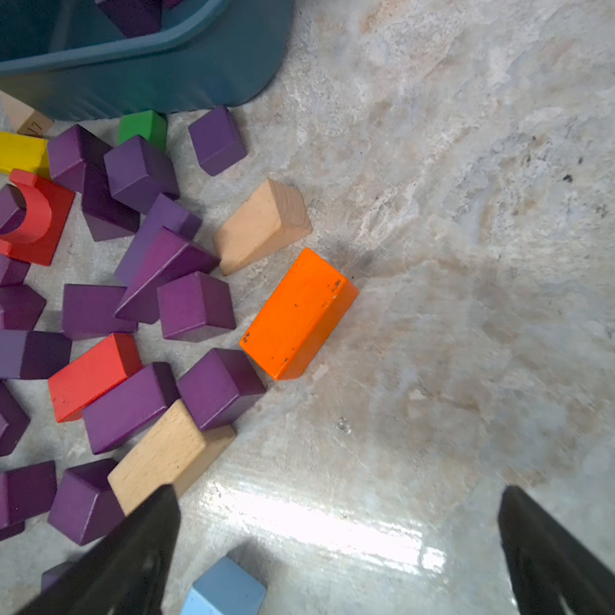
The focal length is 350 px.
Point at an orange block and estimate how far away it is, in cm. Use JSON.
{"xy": [300, 314], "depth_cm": 19.5}
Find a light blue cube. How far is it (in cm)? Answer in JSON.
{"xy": [225, 591], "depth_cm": 19.3}
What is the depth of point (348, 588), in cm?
19.5
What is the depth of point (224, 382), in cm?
20.1
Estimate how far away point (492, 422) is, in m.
0.19
